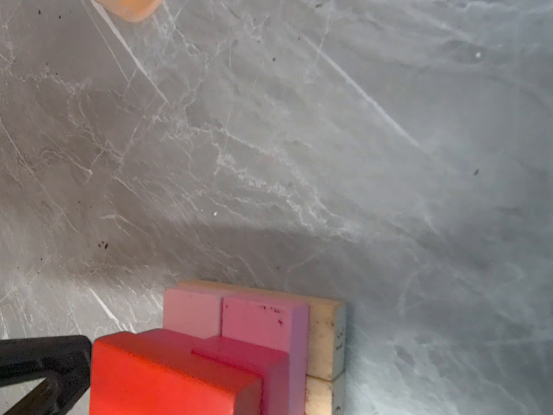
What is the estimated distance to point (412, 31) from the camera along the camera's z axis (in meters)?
0.140

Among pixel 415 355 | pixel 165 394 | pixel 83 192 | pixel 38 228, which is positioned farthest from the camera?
pixel 38 228

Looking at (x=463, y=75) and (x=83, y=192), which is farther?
(x=83, y=192)

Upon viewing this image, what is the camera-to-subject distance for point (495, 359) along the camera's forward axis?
0.119m

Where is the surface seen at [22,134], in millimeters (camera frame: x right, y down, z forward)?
(-188, -50, 264)

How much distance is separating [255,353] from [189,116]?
11.7cm

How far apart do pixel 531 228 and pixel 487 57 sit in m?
0.053

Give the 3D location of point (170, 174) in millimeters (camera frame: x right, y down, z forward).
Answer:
(-55, -16, 190)

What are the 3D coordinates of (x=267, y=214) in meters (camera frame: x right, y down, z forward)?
(-0.005, 0.004, 0.162)

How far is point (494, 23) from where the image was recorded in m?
0.128

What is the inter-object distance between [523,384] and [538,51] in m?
0.095

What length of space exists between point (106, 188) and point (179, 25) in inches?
3.70

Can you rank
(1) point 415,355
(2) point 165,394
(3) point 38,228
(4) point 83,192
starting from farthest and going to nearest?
(3) point 38,228
(4) point 83,192
(1) point 415,355
(2) point 165,394

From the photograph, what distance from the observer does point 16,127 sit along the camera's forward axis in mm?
268

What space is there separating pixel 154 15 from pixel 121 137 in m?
0.064

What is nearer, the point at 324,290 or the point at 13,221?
the point at 324,290

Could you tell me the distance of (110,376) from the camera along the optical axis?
0.115 metres

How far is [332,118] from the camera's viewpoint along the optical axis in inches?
5.95

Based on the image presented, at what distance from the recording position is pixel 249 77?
0.172 metres

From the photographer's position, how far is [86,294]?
217 mm

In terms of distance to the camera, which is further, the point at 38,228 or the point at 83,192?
the point at 38,228

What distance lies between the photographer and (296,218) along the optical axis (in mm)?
155

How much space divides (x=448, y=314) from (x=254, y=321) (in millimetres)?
65
